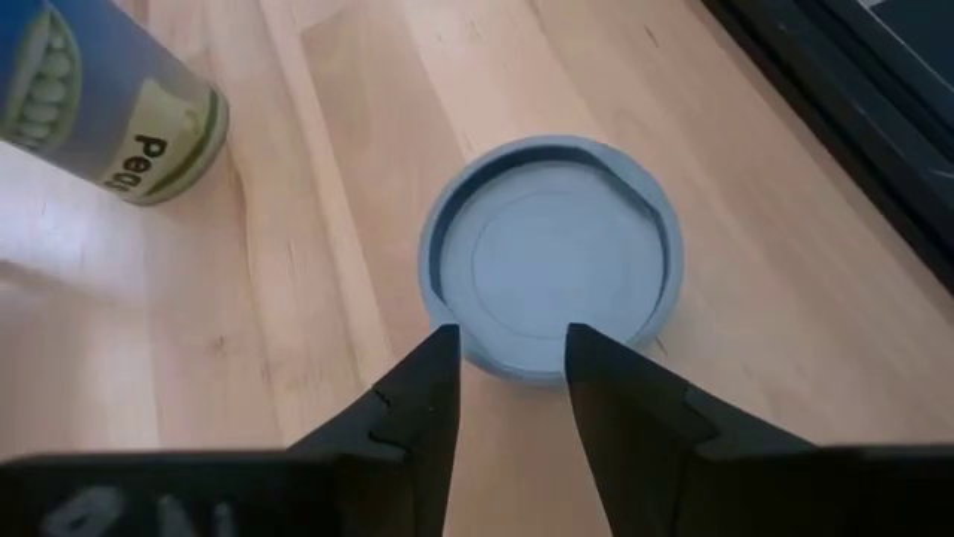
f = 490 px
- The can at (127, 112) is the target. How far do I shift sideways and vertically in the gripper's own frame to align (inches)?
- 5.6 in to the left, then 1.9 in up
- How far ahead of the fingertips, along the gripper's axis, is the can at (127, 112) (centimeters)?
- approx. 9.3 cm
